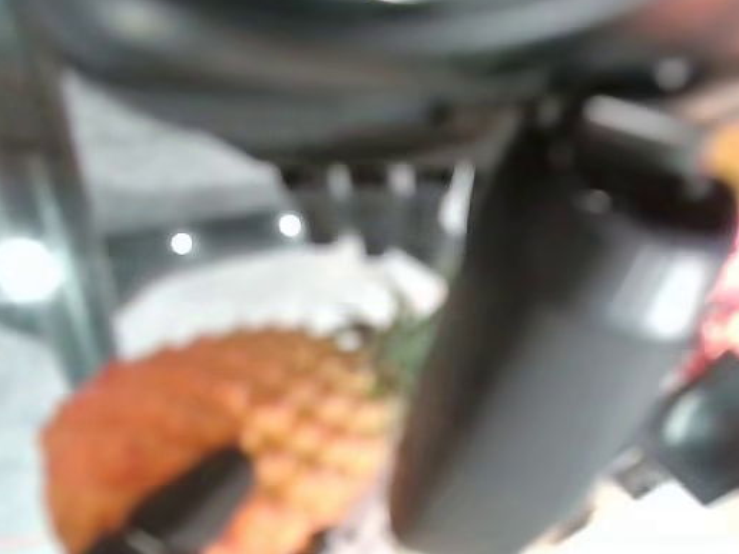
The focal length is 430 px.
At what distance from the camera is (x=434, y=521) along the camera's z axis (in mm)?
78

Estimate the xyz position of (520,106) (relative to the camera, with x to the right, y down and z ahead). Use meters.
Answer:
(0.022, -0.024, 0.062)

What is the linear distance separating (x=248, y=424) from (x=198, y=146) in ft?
1.51

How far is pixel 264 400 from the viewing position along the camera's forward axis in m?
0.16

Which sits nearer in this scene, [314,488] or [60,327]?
[314,488]

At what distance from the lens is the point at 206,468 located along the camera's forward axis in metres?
0.14

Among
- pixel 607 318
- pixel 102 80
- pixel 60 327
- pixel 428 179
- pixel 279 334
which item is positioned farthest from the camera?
pixel 60 327

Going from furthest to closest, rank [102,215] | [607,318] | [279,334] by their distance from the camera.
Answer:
1. [102,215]
2. [279,334]
3. [607,318]

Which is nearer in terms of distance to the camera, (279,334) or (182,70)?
(182,70)

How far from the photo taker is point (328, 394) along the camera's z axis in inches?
6.75

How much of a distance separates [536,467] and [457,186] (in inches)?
3.99

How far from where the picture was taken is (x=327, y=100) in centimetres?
6.4

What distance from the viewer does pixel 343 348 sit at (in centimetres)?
18.9

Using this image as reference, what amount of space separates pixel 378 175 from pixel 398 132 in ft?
0.20

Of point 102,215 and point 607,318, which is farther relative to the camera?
point 102,215

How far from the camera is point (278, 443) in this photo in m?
0.16

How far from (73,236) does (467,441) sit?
0.725 feet

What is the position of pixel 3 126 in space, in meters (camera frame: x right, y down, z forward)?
(-0.132, -0.054, 0.170)

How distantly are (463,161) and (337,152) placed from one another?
0.03m

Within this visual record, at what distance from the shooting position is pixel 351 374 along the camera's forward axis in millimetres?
182

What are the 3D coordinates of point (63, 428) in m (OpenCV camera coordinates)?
(-0.113, 0.057, 0.168)

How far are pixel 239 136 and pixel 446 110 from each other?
0.04 meters

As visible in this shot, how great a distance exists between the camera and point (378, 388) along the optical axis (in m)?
0.19
